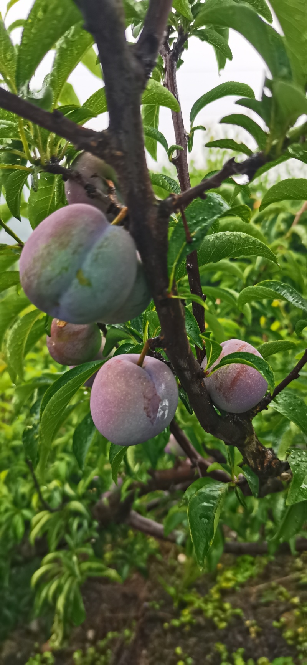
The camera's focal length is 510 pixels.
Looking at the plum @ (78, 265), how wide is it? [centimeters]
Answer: 4.8 centimeters
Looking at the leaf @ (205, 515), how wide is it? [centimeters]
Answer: 2.3 centimeters
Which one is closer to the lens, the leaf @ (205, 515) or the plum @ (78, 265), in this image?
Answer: The plum
